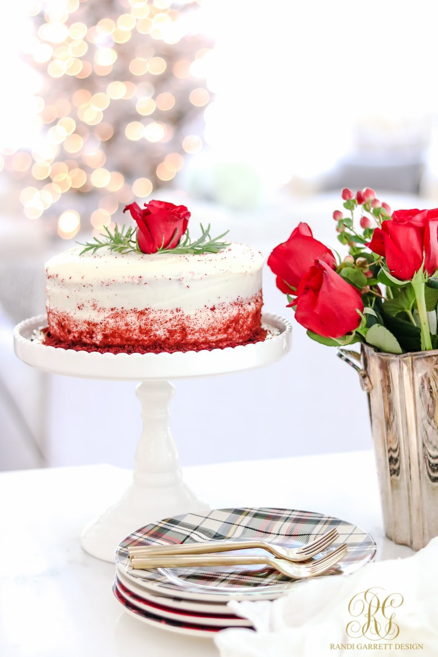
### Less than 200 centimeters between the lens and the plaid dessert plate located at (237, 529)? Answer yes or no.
yes

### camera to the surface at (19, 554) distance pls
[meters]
1.133 meters

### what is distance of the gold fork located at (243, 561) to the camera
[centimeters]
97.6 centimeters

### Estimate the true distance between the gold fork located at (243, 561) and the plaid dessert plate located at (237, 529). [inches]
3.2 inches

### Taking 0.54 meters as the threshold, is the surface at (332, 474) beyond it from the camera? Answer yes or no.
yes

